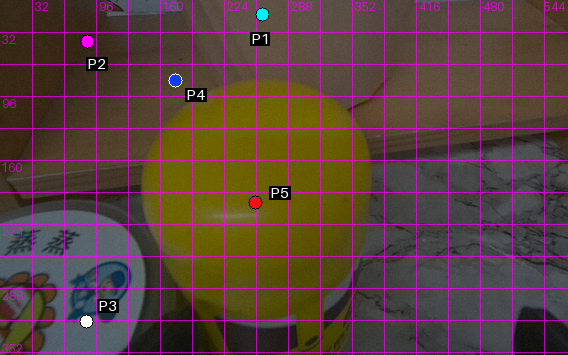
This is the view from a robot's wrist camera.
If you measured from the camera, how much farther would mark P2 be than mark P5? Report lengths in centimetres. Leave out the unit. 14.4
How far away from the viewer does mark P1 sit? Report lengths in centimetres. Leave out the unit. 13.0
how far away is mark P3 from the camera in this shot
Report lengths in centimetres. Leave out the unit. 11.2
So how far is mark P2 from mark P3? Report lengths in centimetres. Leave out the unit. 18.6
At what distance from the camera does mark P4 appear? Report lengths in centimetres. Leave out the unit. 21.0
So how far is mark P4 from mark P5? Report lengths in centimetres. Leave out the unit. 14.1
